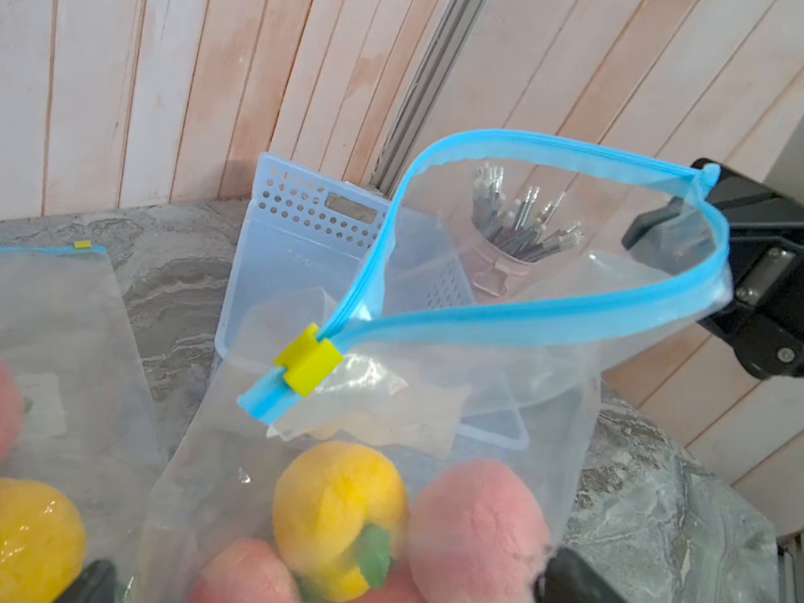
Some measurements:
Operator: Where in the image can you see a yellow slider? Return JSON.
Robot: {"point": [307, 359]}
